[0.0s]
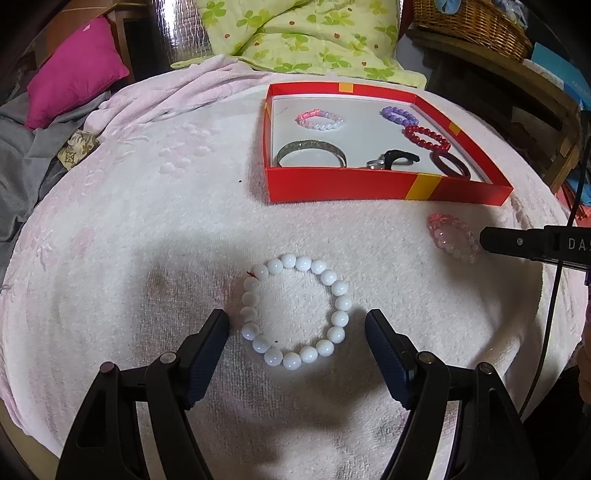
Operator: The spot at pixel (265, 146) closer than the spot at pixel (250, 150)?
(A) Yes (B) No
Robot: (A) Yes
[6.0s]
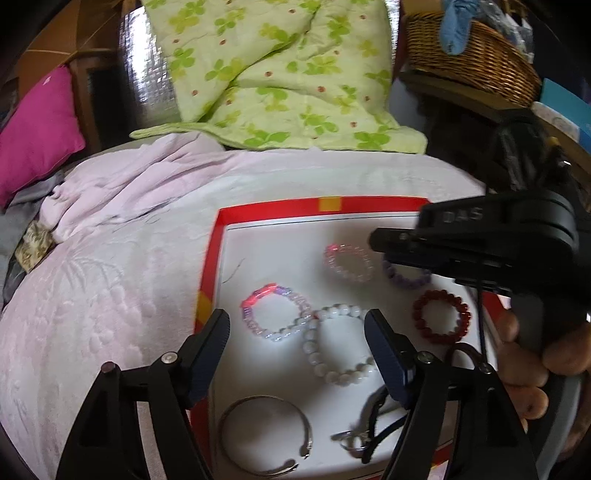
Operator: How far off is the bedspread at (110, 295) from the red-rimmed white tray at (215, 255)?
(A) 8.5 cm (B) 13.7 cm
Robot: (B) 13.7 cm
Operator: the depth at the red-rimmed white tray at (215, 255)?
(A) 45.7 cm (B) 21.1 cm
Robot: (B) 21.1 cm
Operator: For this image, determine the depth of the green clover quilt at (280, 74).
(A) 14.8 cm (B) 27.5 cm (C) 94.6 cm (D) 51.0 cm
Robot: (D) 51.0 cm
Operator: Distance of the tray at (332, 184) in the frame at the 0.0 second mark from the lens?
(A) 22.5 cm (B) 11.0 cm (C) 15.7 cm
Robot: (C) 15.7 cm
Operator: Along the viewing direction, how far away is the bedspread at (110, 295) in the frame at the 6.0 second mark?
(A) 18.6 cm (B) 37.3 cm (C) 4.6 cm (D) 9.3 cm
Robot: (A) 18.6 cm
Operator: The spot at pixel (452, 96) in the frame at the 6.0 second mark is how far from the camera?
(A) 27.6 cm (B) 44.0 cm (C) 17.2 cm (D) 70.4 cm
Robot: (B) 44.0 cm
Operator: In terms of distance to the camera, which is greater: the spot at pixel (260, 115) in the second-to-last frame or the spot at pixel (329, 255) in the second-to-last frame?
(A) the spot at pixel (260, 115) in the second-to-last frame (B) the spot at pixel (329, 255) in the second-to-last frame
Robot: (A) the spot at pixel (260, 115) in the second-to-last frame
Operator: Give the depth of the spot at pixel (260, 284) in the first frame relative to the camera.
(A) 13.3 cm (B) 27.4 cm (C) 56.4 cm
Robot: (A) 13.3 cm
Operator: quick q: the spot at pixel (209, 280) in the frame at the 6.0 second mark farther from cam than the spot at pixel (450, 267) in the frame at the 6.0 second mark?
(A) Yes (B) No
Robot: (A) Yes
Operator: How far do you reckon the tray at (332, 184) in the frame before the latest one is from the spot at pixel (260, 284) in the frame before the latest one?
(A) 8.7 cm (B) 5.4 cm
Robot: (A) 8.7 cm
